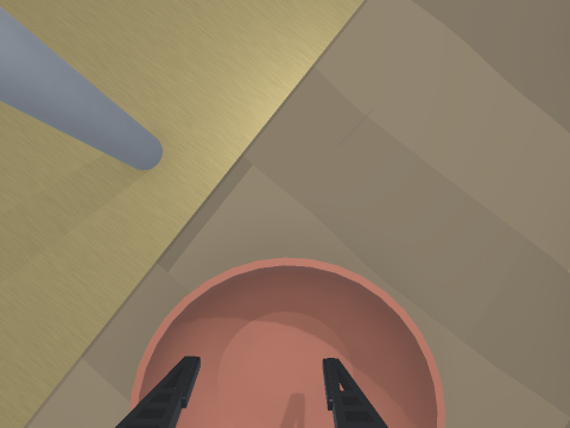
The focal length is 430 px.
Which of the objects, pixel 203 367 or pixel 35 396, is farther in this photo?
pixel 35 396

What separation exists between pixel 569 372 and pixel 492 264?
0.07 meters

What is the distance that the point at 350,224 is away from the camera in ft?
0.70

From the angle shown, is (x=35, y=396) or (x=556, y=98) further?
(x=35, y=396)

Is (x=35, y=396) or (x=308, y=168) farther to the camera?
(x=35, y=396)

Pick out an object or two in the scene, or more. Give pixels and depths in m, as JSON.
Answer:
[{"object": "bowl", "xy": [285, 346], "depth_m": 0.207}]

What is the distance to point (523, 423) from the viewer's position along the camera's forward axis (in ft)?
0.69

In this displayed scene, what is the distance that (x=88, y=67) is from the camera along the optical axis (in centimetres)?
105.5

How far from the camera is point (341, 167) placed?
217 mm

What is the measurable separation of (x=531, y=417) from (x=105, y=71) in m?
1.10

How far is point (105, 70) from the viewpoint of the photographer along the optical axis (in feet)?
3.46

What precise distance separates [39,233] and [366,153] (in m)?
1.03

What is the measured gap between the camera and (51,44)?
3.464 ft

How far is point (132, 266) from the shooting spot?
1030 mm

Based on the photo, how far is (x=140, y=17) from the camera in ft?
3.49

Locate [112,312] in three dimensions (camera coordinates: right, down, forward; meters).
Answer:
(-0.407, 0.231, 1.023)

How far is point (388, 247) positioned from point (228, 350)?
0.302 feet

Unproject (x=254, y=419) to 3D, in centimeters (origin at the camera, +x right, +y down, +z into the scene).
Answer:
(-1.4, 9.7, 20.5)
